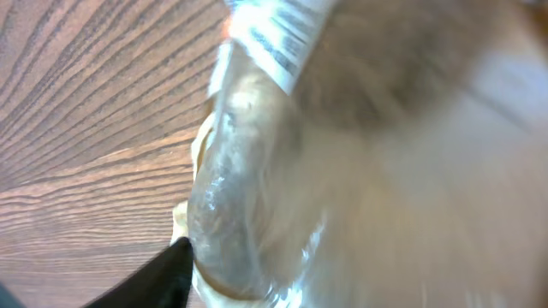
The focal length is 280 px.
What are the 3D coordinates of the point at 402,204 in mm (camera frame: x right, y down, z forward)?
(60, 24, 132)

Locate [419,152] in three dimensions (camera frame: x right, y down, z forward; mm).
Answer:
(61, -1, 118)

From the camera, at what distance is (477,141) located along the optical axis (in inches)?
4.31

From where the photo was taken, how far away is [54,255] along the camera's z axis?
272 mm

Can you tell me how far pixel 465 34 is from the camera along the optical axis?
95 mm

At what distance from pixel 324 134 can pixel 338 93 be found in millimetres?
20

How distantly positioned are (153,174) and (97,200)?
69 millimetres

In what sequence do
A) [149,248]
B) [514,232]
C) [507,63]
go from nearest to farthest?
[507,63], [514,232], [149,248]

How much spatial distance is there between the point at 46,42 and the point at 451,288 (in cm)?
25.6

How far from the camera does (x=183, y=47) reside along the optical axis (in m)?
0.128

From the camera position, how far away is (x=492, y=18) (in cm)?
9.1

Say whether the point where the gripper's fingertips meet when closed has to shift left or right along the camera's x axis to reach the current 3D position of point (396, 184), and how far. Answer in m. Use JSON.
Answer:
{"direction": "right", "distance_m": 0.057}

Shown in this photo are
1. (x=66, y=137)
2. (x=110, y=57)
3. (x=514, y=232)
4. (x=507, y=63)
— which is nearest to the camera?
(x=507, y=63)

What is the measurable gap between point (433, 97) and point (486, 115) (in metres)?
0.020

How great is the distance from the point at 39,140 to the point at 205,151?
0.450ft

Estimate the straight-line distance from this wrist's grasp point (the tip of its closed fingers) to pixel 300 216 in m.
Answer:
0.052

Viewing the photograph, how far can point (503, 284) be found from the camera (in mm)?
136

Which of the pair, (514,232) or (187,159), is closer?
(514,232)

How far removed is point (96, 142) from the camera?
6.95 inches

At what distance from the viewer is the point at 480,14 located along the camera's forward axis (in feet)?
0.299

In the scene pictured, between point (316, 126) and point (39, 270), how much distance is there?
35.7cm

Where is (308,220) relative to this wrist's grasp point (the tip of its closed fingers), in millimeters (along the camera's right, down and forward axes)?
(18, 0, 50)

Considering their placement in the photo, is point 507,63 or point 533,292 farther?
point 533,292

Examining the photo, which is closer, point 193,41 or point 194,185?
point 193,41

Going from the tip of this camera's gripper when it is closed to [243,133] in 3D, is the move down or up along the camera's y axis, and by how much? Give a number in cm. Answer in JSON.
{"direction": "up", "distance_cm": 4.4}

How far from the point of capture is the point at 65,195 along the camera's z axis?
0.708ft

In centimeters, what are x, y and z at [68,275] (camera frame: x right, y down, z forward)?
(-21.4, 12.6, 28.6)
